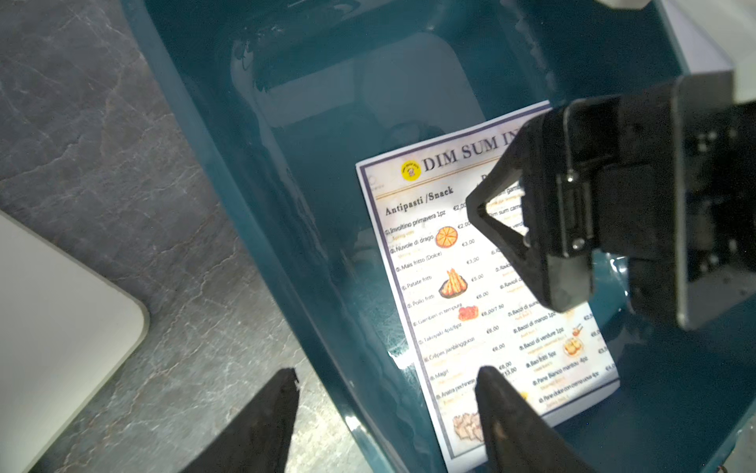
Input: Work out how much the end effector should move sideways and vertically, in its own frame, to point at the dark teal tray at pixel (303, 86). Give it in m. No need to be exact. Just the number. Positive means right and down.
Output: (-0.05, -0.09)
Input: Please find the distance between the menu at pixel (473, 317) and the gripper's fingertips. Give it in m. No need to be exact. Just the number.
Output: 0.11
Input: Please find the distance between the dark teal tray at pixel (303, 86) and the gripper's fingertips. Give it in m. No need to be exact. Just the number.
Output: 0.17
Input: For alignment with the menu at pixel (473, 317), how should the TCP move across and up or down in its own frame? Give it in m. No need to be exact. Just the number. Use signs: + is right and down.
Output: (0.06, 0.04)
